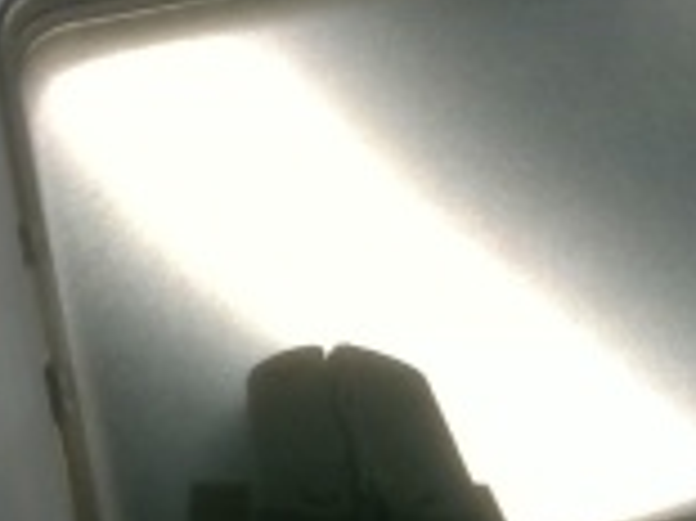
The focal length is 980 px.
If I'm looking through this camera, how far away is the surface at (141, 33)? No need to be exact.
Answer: Around 127 mm.
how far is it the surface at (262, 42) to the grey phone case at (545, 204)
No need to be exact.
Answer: Around 42 mm.
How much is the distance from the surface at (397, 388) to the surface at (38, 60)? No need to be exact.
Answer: Around 67 mm.
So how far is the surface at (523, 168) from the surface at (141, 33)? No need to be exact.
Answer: Around 52 mm.
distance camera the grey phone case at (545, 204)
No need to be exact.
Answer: Around 129 mm.
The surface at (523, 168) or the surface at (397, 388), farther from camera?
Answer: The surface at (523, 168).
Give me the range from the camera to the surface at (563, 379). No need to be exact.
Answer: Around 122 mm.
